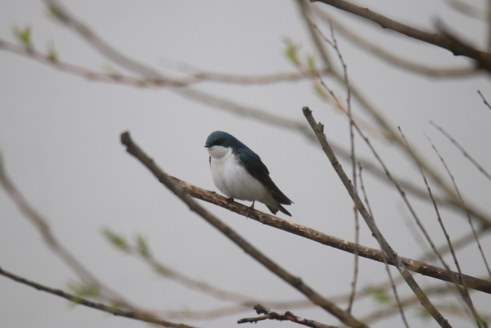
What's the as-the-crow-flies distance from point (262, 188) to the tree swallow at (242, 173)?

2.8 cm.

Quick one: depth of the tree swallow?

79.2 cm.

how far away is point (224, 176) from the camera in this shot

79.3 cm.

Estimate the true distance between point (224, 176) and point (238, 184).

2.1 cm.

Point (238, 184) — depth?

78.2 cm.

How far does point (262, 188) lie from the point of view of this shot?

79.3 cm.

